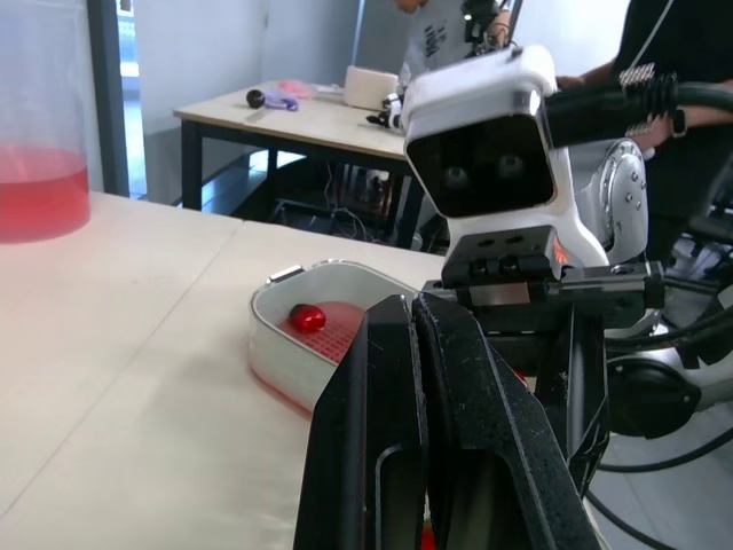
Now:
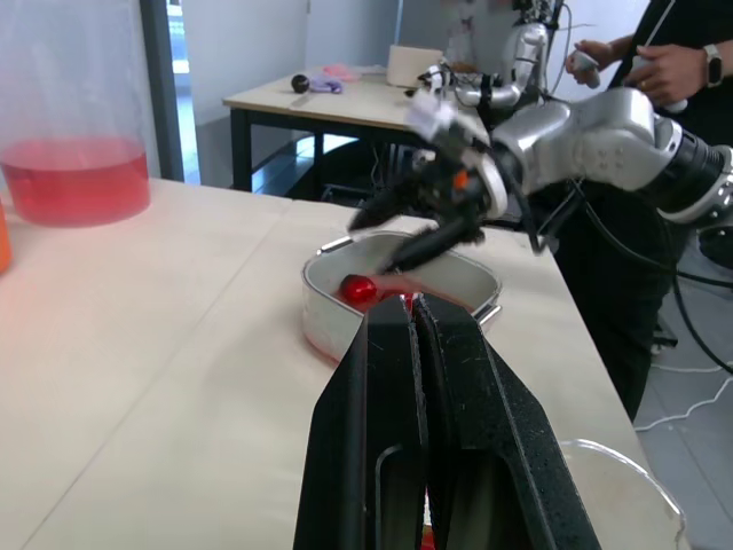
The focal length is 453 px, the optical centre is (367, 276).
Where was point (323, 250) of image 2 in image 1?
[272, 279]
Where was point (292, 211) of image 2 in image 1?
[242, 233]
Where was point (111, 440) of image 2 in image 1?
[34, 484]
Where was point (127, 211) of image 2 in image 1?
[65, 227]
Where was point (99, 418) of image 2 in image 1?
[21, 459]
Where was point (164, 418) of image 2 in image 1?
[96, 457]
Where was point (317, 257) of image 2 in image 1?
[266, 286]
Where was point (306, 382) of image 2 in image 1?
[250, 415]
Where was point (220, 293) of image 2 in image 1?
[163, 319]
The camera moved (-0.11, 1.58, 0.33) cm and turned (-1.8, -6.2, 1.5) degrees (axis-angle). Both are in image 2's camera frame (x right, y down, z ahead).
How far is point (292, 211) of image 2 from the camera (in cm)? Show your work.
Same point in image 1: (242, 233)
Lens distortion: small
Without the rotation = (242, 233) rotated by (1.8, 6.2, -1.5) degrees = (292, 222)
Disparity in y = 222 − 211 = 11 px
Pixels from centre = 222 − 276 = -54 px
Depth = (focal length × move down − pixels from centre × move ahead) ÷ disparity = (453 × 1.58 − (-54) × 0.33) ÷ 11 = (715.74 − (-17.82)) ÷ 11 = 733.56 ÷ 11 = 66.7 cm
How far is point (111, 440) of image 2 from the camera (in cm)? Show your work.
Same point in image 1: (34, 484)
Lens distortion: small
Without the rotation = (34, 484) rotated by (1.8, 6.2, -1.5) degrees = (113, 461)
Disparity in y = 461 − 440 = 21 px
Pixels from centre = 461 − 276 = 185 px
Depth = (focal length × move down − pixels from centre × move ahead) ÷ disparity = (453 × 1.58 − 185 × 0.33) ÷ 21 = (715.74 − 61.05) ÷ 21 = 654.69 ÷ 21 = 31.2 cm
